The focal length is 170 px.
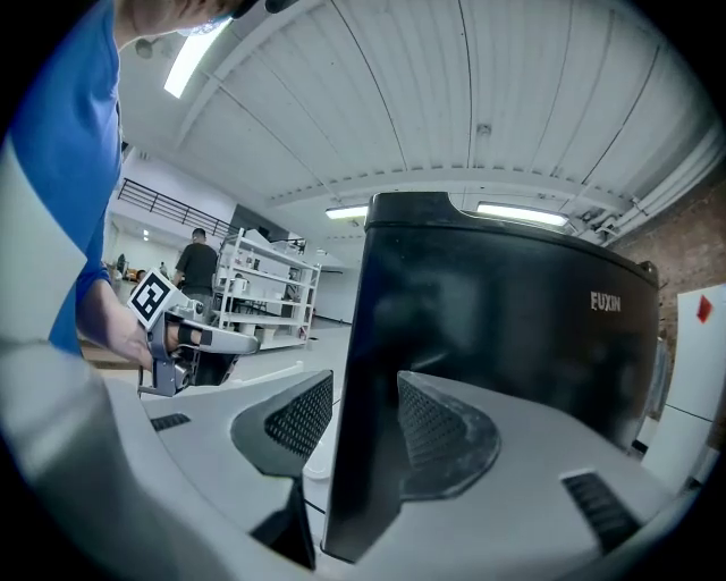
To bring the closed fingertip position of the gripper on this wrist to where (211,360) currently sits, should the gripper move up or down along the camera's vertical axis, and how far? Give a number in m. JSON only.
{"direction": "down", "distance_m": 0.051}

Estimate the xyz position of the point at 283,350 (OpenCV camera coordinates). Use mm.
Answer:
(-1692, 1257, 3235)

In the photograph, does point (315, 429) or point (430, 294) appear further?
point (430, 294)

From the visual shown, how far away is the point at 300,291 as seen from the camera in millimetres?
4066

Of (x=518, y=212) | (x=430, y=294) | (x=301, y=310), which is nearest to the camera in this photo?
(x=430, y=294)

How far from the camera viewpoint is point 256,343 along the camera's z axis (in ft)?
0.706

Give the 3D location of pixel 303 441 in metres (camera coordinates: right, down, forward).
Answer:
(-0.033, 0.082, 0.071)

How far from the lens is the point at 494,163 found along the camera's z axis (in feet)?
4.606

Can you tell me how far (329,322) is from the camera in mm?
5164

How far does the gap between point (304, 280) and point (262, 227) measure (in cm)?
189.1

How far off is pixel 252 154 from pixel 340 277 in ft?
12.272

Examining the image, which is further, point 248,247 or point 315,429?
point 248,247

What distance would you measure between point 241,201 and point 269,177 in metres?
1.382

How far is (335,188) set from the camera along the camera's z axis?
236.8cm

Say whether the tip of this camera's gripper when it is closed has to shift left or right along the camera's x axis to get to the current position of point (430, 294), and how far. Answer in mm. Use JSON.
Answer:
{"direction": "right", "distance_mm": 53}

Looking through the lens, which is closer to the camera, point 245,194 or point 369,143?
point 369,143

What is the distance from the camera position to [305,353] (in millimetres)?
3297

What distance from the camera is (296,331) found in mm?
4011

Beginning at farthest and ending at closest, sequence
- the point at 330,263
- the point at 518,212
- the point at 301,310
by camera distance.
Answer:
the point at 330,263
the point at 301,310
the point at 518,212

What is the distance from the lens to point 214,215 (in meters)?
2.873

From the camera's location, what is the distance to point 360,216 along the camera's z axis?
2.813 metres

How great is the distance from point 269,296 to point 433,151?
3.653 meters

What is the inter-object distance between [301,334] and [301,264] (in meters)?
1.703

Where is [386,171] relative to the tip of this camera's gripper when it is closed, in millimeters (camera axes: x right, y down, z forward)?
(283, -1593, 1889)

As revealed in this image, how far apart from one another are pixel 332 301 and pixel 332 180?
11.569ft

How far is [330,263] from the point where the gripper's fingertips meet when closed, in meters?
5.019

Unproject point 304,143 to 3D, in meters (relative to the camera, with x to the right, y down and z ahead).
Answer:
(-0.731, -1.757, 1.643)
